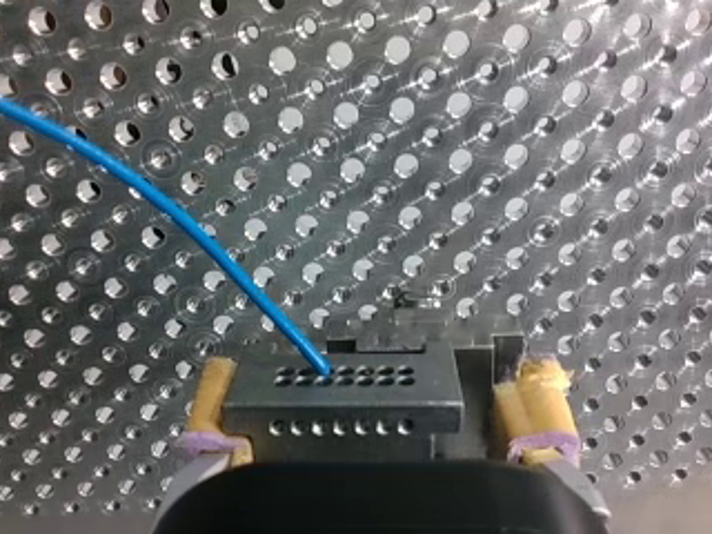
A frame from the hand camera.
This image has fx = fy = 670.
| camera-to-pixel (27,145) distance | 29.2 cm |
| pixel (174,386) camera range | 33.8 cm |
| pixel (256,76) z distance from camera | 27.5 cm |
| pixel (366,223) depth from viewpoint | 29.5 cm |
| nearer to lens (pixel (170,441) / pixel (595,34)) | pixel (595,34) |
